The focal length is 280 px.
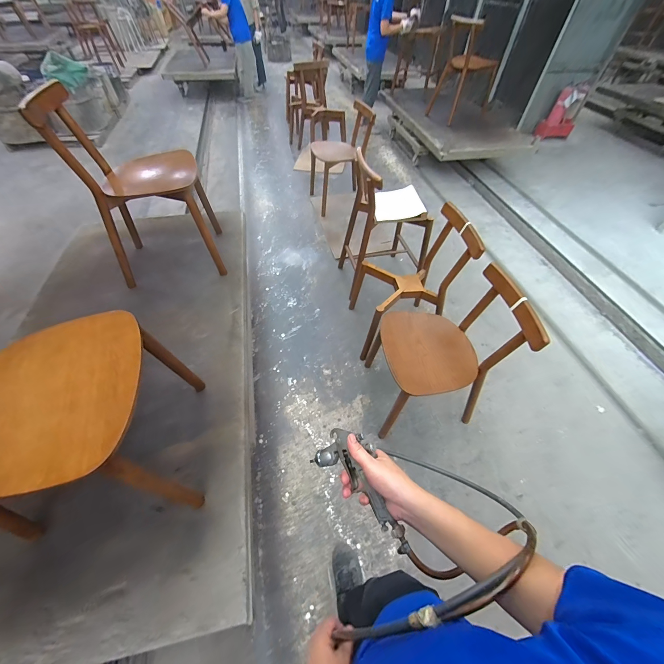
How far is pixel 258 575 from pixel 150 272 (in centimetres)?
163.1

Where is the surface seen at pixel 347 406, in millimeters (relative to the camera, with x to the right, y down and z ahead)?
(88, 434, 1656)

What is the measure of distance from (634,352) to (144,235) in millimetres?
3350

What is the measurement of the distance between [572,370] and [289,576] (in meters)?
2.014

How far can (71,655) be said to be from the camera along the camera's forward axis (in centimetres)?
76.3

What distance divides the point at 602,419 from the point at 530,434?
1.608 feet

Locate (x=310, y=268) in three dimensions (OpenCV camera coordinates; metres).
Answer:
(-0.184, -0.544, 2.433)

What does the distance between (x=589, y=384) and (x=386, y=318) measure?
4.979 ft

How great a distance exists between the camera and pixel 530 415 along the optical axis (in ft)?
5.507

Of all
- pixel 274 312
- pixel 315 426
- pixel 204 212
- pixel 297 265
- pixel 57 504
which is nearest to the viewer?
pixel 57 504

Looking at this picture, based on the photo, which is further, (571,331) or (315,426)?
(571,331)

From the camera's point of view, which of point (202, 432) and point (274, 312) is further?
point (274, 312)

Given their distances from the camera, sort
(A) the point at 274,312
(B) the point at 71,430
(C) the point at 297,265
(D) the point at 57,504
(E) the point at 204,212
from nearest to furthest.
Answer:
(B) the point at 71,430
(D) the point at 57,504
(E) the point at 204,212
(A) the point at 274,312
(C) the point at 297,265

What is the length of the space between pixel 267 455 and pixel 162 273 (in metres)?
1.191

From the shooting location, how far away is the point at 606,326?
6.903 feet

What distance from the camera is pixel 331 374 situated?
1.797 metres

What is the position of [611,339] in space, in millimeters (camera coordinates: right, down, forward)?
(1995, 53, 2027)

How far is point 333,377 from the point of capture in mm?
1781

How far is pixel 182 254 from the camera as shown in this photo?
1.723 metres

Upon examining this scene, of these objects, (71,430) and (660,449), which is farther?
(660,449)

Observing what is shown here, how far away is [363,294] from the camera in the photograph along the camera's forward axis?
2.179m

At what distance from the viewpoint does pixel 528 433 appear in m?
1.622

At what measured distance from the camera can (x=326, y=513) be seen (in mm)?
1327
